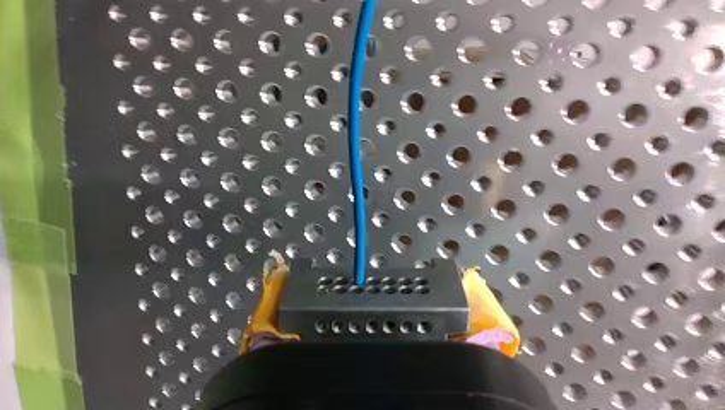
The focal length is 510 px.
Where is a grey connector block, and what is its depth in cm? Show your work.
Position in the image: (409, 306)
Endpoints: (281, 299), (465, 299)
Span in the image = 465 - 281 = 184 px
Actual span ≈ 4.2 cm
Distance from the camera = focal length · actual span / span in the image = 510 · 4.2 / 184 = 11.6 cm
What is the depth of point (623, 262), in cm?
20.5
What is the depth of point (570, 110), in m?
0.19
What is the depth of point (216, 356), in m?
0.27
